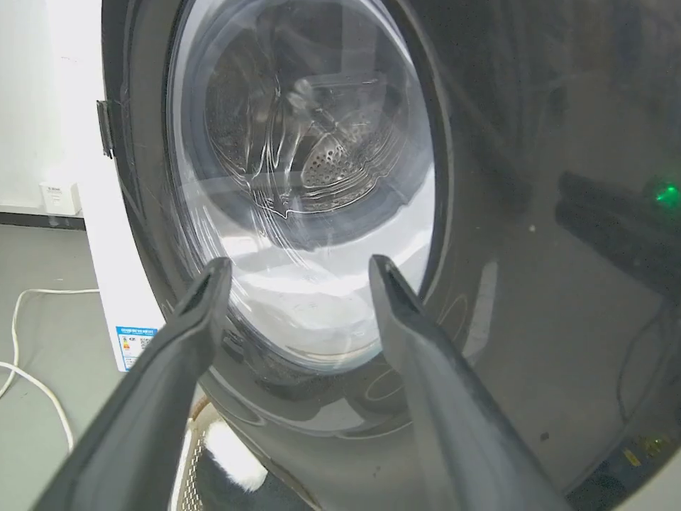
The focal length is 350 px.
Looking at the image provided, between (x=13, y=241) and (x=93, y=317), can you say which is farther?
(x=13, y=241)

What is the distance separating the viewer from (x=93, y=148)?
38.5 cm

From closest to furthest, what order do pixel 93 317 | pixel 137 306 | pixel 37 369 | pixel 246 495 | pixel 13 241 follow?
pixel 246 495 < pixel 137 306 < pixel 37 369 < pixel 93 317 < pixel 13 241

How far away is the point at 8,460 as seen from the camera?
462 millimetres

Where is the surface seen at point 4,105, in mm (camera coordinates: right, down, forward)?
(-894, -401, 808)

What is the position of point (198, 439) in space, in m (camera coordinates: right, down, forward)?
(-0.182, 0.237, 0.432)

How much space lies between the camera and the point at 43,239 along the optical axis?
942 mm

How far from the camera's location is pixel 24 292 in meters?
0.750

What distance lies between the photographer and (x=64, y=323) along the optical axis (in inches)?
27.33

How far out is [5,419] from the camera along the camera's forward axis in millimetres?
509

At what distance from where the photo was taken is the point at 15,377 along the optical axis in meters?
0.571

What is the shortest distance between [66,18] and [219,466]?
53.0 cm

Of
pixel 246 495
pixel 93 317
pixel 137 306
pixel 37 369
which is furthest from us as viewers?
pixel 93 317

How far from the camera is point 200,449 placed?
427 mm

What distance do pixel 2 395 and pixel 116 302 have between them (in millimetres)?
297

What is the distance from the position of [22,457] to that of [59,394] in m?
0.112

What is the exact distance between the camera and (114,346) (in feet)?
1.835

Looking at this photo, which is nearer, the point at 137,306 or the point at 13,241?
the point at 137,306

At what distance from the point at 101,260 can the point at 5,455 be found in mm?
338

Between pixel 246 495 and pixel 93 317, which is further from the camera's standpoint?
pixel 93 317

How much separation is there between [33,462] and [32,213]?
2.711ft

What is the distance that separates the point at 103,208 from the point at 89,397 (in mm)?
368

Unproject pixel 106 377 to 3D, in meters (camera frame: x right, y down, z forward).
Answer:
(-0.434, 0.229, 0.607)
